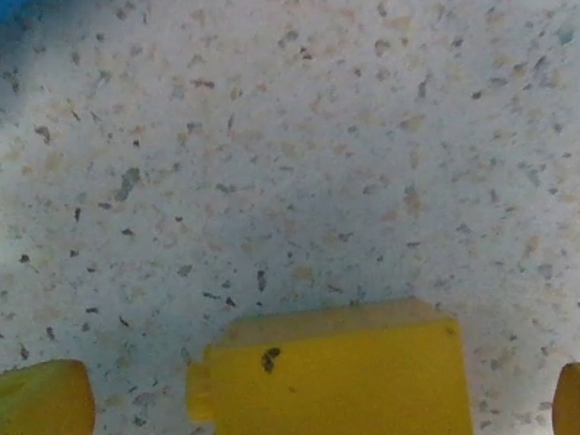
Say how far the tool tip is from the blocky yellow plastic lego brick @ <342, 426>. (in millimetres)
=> 10 mm
